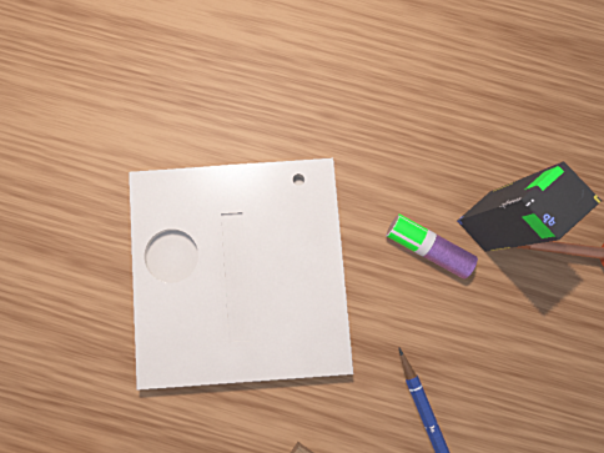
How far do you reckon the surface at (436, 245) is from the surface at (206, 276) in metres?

0.182 metres

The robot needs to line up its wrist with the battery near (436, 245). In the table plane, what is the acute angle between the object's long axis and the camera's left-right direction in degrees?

29 deg

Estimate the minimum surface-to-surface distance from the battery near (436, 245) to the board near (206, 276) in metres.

0.038 metres

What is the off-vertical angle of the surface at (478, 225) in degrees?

0 deg

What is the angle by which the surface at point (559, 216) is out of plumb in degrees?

90 deg

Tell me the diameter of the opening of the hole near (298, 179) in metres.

0.010 metres

